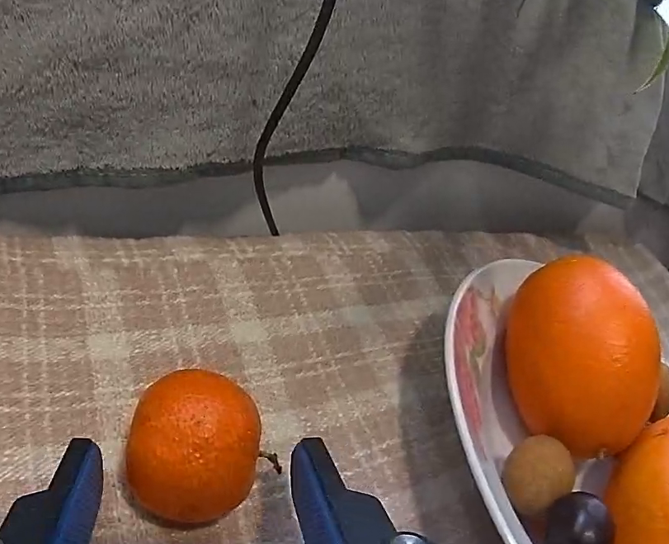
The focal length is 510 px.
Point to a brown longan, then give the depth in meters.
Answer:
[539,474], 0.142 meters

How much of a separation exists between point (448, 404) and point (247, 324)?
82 millimetres

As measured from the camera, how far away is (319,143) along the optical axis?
0.230 meters

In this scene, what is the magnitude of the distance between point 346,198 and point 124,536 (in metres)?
0.203

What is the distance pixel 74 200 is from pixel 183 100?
0.059 meters

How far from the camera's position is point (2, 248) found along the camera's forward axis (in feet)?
0.495

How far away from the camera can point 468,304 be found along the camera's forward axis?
7.19 inches

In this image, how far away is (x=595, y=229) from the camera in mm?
427

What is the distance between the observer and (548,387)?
162mm

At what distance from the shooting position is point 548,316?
0.551 feet

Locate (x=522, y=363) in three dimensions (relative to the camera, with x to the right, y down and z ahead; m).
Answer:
(0.070, 0.031, 0.174)

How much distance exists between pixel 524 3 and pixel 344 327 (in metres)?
0.189

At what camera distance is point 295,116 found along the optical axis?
0.688 ft

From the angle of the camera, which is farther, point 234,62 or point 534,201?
point 534,201

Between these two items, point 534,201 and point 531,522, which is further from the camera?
point 534,201

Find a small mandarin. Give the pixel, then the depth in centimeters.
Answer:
(193, 447), 10.0 centimeters

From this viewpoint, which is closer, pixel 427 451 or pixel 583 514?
pixel 583 514

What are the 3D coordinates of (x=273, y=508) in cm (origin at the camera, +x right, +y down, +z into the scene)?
(-1.5, 6.5, 12.9)

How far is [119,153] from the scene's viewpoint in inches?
7.02

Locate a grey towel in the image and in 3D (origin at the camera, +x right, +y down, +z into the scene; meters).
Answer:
(84, 20), at (-0.076, -0.087, 0.139)
